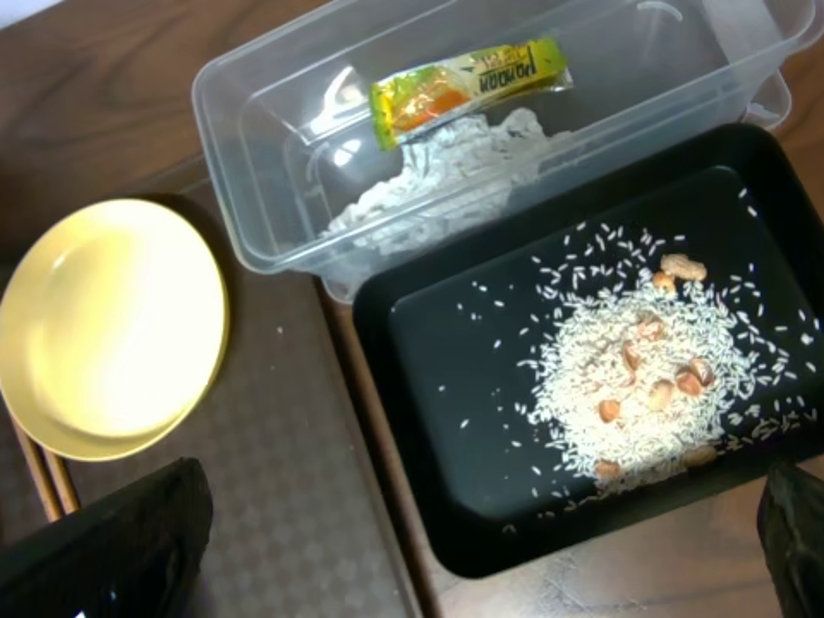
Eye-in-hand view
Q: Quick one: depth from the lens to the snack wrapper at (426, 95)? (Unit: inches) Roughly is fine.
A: 14in
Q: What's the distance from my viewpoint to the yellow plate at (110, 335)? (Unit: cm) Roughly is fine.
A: 41cm
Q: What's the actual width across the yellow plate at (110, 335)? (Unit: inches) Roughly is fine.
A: 7in
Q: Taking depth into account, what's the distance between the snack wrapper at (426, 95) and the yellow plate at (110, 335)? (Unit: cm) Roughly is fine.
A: 29cm
